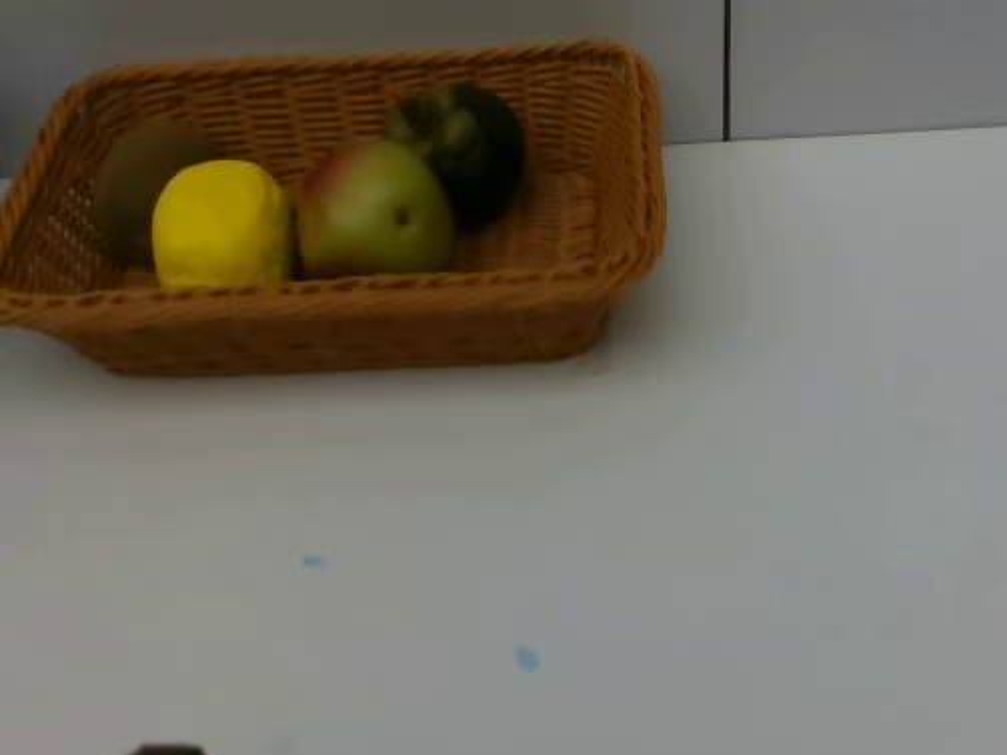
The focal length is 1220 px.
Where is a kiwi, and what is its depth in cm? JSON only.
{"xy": [149, 161], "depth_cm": 57.3}
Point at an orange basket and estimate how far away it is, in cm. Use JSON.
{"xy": [341, 331], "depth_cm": 52.4}
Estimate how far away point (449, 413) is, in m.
0.54
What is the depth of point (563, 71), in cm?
61.0
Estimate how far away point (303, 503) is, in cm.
50.4
